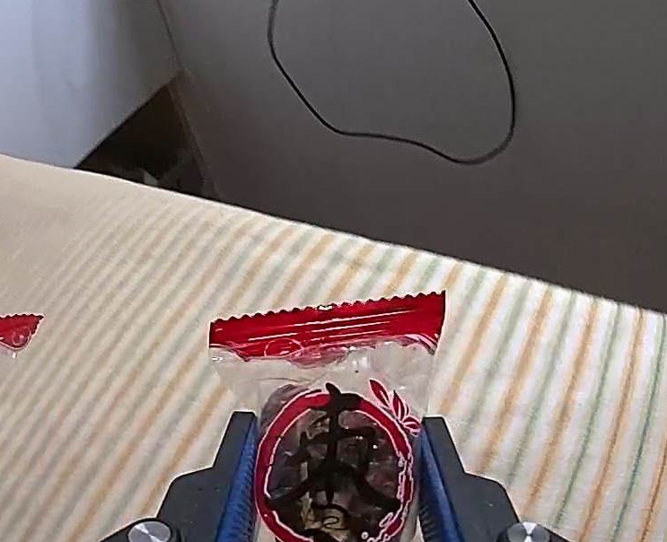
Prompt: how about the point at (87, 213), is it farther than 70 centimetres from the camera
(Y/N)
Response: N.

Prompt: I want the one farther from the camera, the point at (317, 476) or the point at (13, 28).
Response: The point at (13, 28).

Prompt: Determine whether the point at (361, 56) is located at a distance greater than 69 centimetres from the camera. (Y/N)
Response: N.

Prompt: Can you tell how far the point at (90, 506) is from the camera in cm? No need to be exact. Write numbers in words.
Response: Seventeen centimetres.

Prompt: Is the point at (4, 252) more than 15 centimetres from where the picture was taken? (Y/N)
Response: Y.

Prompt: Looking at this photo, what's the depth of the point at (206, 540) in cm? No need to be exact. Write numbers in words.
Response: Seven centimetres.

